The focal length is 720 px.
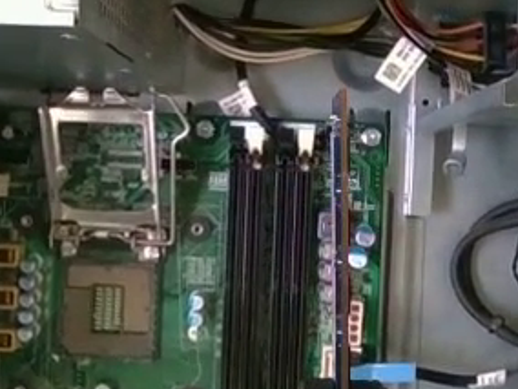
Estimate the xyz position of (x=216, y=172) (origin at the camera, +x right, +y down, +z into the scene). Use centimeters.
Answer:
(-1.8, -1.0, 31.5)

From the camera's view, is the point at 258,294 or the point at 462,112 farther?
the point at 258,294

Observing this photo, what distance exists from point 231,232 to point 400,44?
0.345ft

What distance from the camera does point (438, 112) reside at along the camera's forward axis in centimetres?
28.1

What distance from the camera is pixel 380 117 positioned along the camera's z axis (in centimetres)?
31.6

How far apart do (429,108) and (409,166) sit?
27mm

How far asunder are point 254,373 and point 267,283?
3.9 centimetres

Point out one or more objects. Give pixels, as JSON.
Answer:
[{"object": "ram", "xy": [342, 255]}]

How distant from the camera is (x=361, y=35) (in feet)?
1.001

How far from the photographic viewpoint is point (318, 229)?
12.21 inches

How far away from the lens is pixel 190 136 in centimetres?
31.5

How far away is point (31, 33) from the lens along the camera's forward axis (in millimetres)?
184

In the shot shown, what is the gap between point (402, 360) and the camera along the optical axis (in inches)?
12.71

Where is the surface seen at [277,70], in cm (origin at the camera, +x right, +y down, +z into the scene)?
(0.9, -5.5, 32.0)

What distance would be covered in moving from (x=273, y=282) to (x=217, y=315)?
29mm

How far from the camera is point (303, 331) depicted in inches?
12.24

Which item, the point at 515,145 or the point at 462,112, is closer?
the point at 462,112

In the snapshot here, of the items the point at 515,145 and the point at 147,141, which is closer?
the point at 147,141
